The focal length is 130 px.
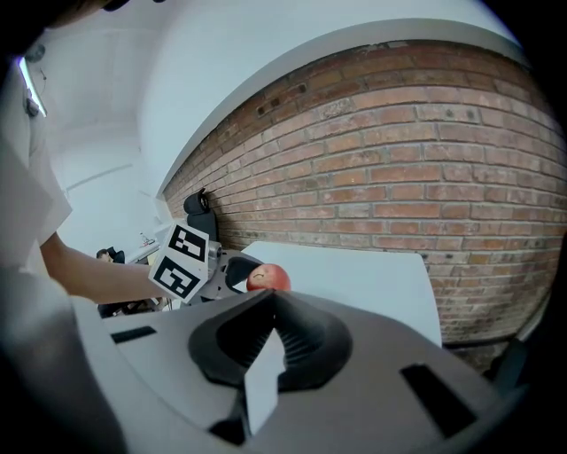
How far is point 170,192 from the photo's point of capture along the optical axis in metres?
1.420

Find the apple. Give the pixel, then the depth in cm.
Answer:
(267,278), 21.5 cm

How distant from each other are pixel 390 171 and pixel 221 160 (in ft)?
2.575

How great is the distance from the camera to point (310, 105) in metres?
0.353

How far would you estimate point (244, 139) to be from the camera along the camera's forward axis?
0.546 m

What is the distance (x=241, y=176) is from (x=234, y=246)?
537 mm

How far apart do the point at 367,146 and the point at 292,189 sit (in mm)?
307

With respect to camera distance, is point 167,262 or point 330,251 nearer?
point 167,262

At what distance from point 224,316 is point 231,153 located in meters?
0.742

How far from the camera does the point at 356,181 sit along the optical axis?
39.0 cm

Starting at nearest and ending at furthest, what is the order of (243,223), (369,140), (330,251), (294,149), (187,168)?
(369,140) < (294,149) < (330,251) < (243,223) < (187,168)

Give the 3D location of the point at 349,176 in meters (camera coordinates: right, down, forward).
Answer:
(0.223, -0.164, 0.397)

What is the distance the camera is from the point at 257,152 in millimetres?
544

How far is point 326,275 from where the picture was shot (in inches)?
16.23

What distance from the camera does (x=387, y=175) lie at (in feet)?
1.082

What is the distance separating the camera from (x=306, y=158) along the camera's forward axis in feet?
1.463

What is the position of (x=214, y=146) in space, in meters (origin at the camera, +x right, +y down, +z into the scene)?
(-0.388, -0.466, 0.666)

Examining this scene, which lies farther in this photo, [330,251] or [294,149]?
[330,251]
